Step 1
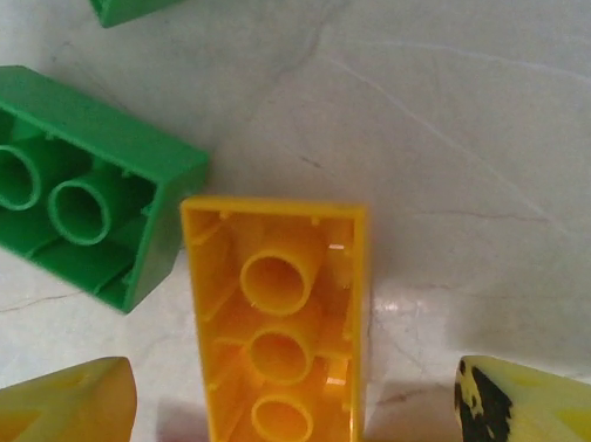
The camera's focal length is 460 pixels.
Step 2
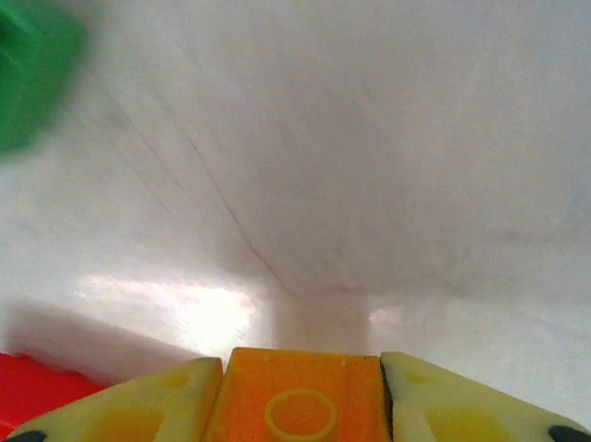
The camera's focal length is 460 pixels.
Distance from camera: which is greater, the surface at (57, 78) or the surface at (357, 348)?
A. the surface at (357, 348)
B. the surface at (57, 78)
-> A. the surface at (357, 348)
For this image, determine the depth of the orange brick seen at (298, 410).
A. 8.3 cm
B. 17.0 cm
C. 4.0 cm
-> A. 8.3 cm
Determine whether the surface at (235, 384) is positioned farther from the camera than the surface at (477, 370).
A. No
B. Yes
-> A. No
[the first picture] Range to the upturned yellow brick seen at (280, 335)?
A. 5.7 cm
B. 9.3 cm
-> B. 9.3 cm
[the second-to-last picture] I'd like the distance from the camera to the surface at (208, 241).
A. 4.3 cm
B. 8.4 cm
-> B. 8.4 cm
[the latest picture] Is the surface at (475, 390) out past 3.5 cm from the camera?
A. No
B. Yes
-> B. Yes
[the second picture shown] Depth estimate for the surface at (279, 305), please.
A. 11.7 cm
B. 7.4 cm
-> A. 11.7 cm
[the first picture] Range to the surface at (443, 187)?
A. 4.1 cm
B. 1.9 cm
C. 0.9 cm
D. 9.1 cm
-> D. 9.1 cm
